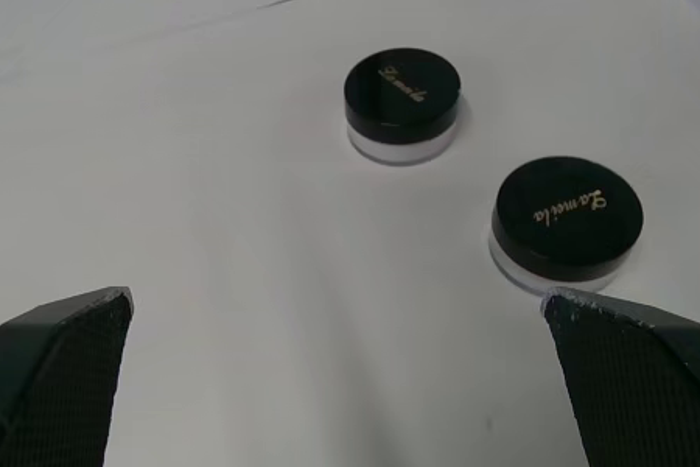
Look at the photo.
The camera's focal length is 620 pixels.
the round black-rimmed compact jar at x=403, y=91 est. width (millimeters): 50
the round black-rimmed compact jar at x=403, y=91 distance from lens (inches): 11
